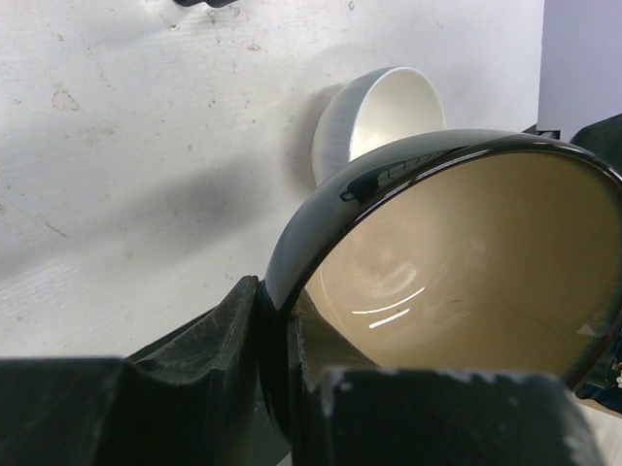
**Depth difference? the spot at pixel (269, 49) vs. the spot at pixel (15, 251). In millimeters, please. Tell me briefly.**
Just about 84 millimeters.

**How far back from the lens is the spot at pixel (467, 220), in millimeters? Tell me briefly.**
Roughly 166 millimeters.

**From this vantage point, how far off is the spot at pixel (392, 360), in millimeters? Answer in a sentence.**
I'd say 173 millimeters.

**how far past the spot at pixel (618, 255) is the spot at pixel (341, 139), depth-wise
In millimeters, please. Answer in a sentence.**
Depth difference is 123 millimeters.

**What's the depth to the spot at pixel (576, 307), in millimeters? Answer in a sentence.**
It's about 153 millimeters away.

